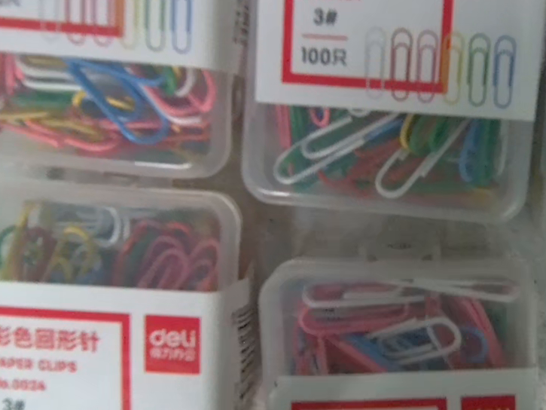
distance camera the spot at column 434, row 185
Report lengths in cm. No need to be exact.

Roughly 9 cm.

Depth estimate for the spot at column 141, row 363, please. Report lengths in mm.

Roughly 101 mm.

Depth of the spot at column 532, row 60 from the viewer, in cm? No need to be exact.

Roughly 8 cm.

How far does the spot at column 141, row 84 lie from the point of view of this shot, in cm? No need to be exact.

Roughly 10 cm.

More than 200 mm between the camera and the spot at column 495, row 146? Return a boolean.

False

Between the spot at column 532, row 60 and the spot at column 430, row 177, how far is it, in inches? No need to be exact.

Roughly 1 in.

